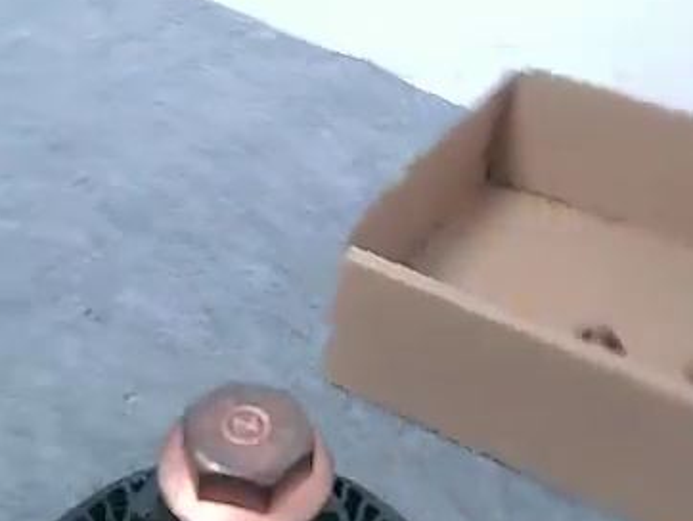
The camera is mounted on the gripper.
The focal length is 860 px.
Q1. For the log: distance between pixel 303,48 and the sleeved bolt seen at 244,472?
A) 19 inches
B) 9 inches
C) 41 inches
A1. A

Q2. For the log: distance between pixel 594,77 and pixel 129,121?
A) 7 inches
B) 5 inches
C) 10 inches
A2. C

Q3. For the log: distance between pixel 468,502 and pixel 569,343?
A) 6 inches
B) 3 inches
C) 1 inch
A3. B

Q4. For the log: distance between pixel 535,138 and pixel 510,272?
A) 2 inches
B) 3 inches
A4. B

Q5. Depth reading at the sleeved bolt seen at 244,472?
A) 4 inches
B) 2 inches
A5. A

